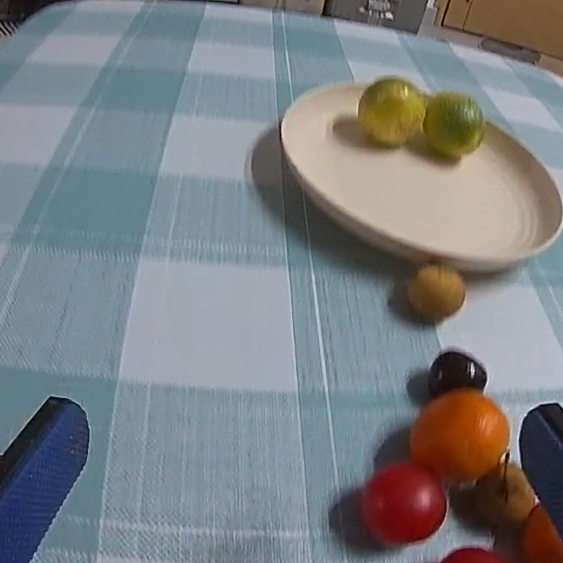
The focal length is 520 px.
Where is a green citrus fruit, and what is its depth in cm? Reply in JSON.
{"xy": [390, 106], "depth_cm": 38.4}
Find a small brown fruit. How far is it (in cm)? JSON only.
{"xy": [436, 293], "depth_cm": 28.1}
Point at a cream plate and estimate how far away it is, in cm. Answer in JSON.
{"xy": [493, 209], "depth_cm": 38.4}
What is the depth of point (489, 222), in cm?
37.1
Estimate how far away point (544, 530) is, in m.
0.18
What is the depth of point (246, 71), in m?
0.48
